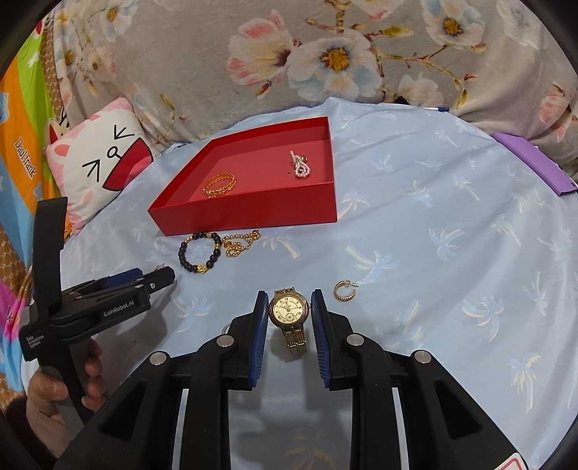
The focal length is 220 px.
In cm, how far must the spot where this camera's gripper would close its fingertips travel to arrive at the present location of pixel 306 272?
7.0

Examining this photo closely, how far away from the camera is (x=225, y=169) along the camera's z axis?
39.6 centimetres

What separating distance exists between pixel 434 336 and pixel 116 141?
0.783 meters

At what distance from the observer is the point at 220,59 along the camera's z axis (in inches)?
15.47

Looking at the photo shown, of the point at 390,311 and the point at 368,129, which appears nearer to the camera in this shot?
the point at 390,311

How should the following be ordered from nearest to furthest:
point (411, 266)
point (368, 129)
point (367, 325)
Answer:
point (367, 325)
point (411, 266)
point (368, 129)

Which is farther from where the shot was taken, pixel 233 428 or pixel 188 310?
pixel 188 310

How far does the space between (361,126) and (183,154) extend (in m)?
0.434

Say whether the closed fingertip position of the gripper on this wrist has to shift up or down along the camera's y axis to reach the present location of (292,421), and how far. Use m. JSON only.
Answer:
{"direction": "down", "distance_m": 0.078}

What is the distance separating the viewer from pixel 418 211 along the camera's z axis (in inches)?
8.58

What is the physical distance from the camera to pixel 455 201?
0.218 metres

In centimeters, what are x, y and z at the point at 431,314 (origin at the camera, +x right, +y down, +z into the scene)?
(10.7, 5.4, 14.0)

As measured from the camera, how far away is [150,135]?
59.6 centimetres

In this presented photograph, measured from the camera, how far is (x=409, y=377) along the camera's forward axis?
0.061m

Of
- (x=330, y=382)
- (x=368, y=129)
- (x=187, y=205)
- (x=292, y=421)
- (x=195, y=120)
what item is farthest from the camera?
(x=195, y=120)

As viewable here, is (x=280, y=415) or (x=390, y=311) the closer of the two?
(x=280, y=415)

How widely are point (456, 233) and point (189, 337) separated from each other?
0.914 ft

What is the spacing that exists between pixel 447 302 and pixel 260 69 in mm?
580

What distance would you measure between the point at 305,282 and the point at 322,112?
42.2 cm

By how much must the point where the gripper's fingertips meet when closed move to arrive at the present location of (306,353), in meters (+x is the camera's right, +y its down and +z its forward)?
(0.010, 0.042, 0.016)

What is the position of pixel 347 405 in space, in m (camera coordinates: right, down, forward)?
(0.036, 0.103, 0.113)

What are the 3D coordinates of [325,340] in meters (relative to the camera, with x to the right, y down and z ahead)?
(0.014, 0.038, 0.081)

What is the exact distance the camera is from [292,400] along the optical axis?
0.122 meters

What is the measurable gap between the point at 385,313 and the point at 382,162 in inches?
9.52

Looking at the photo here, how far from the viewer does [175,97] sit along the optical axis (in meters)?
0.478

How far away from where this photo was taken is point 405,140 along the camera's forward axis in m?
0.323

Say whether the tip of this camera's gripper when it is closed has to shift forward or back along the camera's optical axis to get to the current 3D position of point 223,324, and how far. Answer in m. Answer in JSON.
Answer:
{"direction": "forward", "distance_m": 0.046}
